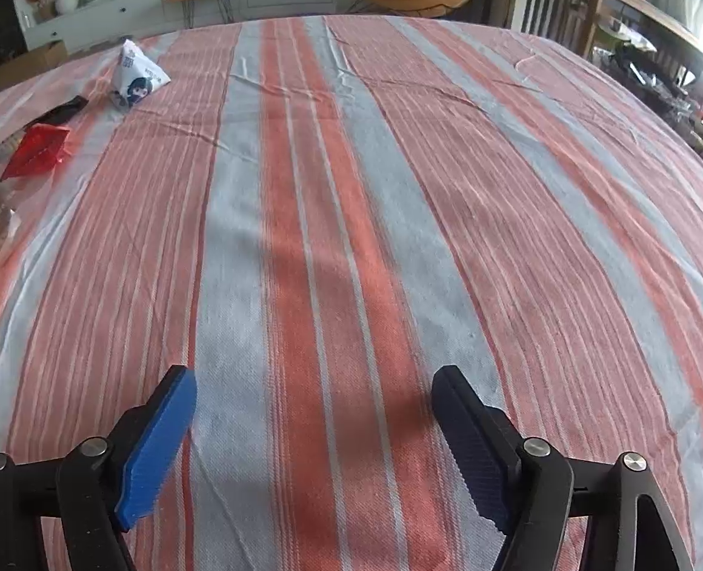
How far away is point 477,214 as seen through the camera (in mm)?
181

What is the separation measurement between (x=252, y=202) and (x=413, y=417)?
12.4 centimetres

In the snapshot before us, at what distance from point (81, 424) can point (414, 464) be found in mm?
119

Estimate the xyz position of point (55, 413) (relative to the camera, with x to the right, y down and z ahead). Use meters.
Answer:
(-0.111, 0.051, 0.105)

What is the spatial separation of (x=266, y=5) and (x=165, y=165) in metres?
2.598

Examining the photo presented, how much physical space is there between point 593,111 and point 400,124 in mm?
240

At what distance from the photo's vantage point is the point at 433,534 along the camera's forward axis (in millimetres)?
96

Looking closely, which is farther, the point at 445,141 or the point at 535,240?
the point at 445,141

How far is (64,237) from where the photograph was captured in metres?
0.157

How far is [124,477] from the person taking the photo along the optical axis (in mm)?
59

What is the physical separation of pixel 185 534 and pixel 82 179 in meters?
0.212

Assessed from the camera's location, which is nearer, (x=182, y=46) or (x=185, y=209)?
(x=185, y=209)

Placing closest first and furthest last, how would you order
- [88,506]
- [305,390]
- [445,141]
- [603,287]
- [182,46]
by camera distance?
[88,506], [305,390], [603,287], [445,141], [182,46]

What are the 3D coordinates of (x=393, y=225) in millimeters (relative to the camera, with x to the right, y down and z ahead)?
(20, -28, 174)

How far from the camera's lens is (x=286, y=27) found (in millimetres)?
375

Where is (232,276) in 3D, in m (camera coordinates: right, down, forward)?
(-0.049, -0.004, 0.150)

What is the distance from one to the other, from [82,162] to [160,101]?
3.45 inches

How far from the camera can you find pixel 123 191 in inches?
7.08

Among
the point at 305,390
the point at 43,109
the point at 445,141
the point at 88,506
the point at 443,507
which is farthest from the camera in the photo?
the point at 43,109

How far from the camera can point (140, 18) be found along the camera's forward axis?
1797 millimetres

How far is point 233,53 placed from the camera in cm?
31.4

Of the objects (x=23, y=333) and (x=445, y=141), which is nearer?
(x=23, y=333)

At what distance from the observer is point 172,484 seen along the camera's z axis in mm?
99
